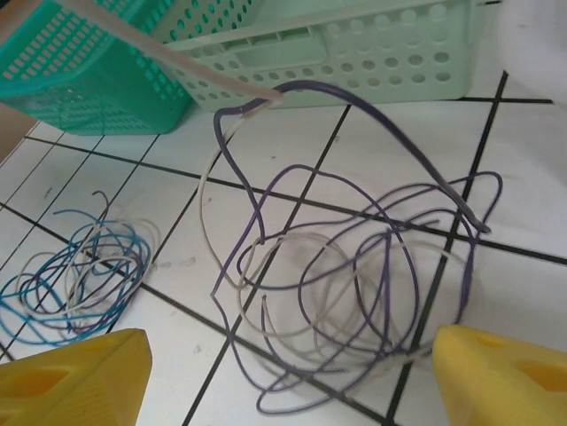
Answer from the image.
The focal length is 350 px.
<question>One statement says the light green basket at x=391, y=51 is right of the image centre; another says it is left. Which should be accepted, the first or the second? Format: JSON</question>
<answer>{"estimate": "the first"}</answer>
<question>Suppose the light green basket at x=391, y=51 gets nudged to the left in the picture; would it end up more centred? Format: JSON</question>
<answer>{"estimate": "yes"}</answer>
